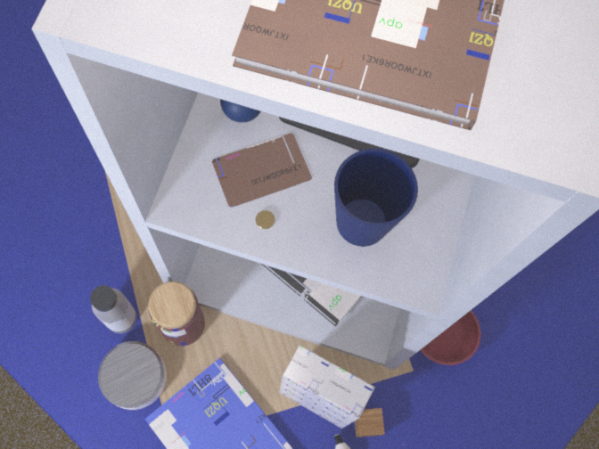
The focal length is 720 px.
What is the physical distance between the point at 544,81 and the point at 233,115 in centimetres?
35.6

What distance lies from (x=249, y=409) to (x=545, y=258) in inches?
18.24

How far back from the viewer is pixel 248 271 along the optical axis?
0.99 m

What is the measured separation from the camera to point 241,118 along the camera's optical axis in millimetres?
694

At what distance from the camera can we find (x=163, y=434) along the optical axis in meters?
0.92

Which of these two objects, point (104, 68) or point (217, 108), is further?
point (217, 108)

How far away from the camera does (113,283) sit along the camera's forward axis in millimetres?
989

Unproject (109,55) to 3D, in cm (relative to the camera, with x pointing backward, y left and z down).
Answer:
(-39.3, 10.5, -9.3)

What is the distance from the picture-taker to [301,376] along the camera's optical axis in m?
0.78

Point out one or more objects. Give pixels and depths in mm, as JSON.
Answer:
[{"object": "cup", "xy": [373, 195], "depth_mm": 684}, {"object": "cube", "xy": [370, 423], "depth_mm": 915}, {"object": "can", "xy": [132, 375], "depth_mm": 915}, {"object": "jar", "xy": [176, 313], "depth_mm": 850}]

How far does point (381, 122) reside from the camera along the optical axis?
0.38 m

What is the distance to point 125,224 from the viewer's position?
1017 mm

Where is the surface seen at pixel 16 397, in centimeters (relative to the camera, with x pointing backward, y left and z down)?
(-158.3, 63.1, 38.7)

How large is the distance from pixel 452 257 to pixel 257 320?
0.36 metres

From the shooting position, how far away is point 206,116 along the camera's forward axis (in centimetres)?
72.0

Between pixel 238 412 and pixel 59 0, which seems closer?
pixel 59 0

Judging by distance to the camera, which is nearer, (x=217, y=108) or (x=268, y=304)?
(x=217, y=108)

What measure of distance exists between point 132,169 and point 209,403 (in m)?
0.44
